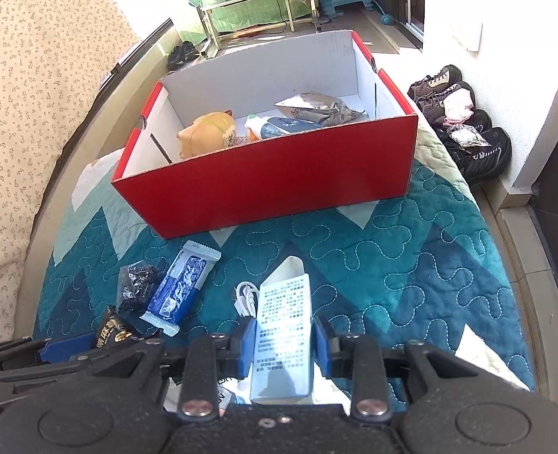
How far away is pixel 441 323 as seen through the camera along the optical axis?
0.20m

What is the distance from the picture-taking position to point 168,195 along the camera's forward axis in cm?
25.0

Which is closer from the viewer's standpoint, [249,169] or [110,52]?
[249,169]

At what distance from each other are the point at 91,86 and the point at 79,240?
795mm

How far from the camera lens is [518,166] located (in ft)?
1.64

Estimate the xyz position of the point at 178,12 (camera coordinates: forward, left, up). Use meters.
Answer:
(1.495, 0.661, 1.422)

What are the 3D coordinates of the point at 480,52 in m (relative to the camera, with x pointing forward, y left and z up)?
(0.524, -0.502, 0.460)

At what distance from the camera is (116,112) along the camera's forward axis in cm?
114.0

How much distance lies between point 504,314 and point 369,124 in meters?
0.19

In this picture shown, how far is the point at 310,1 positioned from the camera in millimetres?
1392

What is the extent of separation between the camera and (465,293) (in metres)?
0.21

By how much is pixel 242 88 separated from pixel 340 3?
5.657ft

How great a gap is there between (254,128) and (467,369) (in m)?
0.27

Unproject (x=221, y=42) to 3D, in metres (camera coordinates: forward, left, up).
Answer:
(1.661, 0.382, 1.223)

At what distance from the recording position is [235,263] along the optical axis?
0.912ft

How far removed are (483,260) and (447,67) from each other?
761 millimetres

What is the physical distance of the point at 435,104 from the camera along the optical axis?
684mm

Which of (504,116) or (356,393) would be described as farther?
(504,116)

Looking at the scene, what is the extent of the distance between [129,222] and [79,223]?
11.9 centimetres

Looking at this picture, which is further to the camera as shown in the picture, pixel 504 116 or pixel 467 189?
pixel 504 116

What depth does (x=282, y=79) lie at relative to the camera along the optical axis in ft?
1.18

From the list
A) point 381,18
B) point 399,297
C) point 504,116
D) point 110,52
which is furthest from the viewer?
point 381,18

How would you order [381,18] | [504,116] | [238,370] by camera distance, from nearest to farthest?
[238,370]
[504,116]
[381,18]
